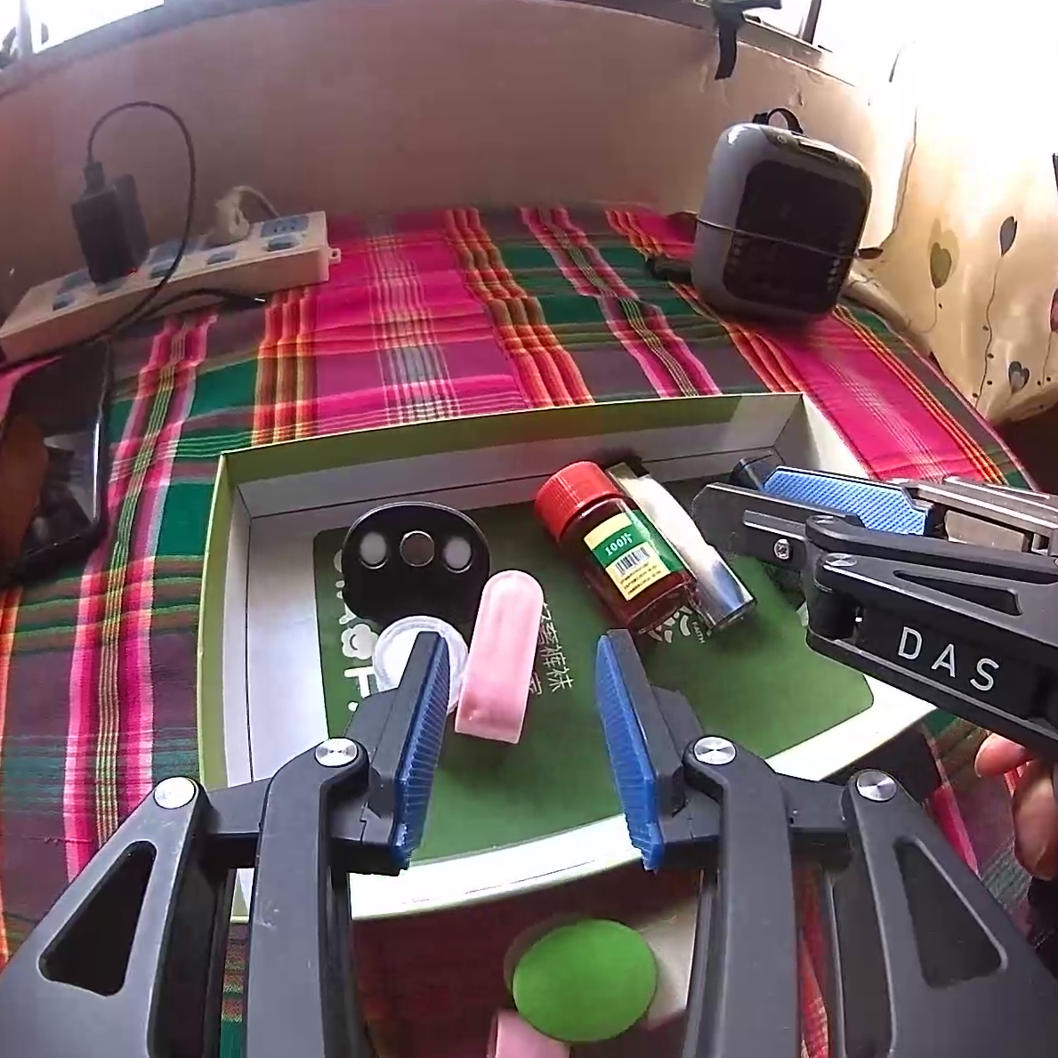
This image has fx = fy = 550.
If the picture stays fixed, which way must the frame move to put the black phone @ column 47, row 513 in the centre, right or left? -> Left.
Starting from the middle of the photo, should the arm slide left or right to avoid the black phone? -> Right.
